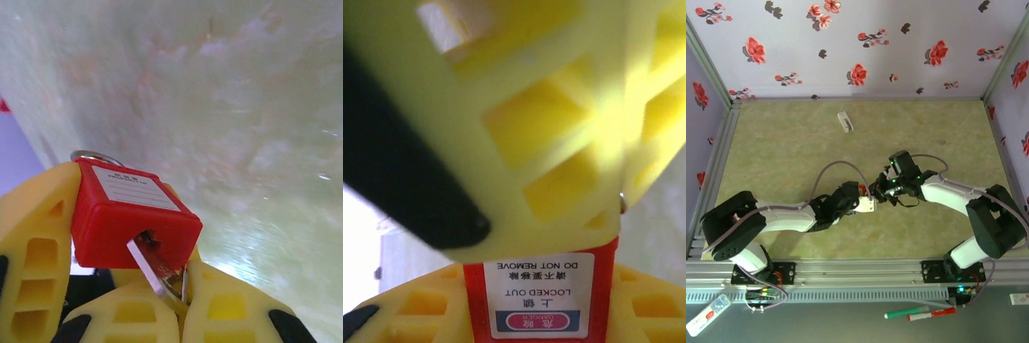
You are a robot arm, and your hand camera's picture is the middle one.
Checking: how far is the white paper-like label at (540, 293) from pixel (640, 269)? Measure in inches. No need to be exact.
Roughly 3 inches in a straight line.
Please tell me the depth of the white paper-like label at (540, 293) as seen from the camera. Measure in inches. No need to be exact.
The depth is 3 inches.
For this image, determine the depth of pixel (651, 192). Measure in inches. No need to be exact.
That's 5 inches.
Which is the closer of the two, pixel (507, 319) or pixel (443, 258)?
Pretty sure it's pixel (507, 319).
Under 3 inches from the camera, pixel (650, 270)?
No.
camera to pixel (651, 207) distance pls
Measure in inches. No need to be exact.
Its depth is about 5 inches.
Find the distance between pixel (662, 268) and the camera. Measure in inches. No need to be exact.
Estimated at 5 inches.
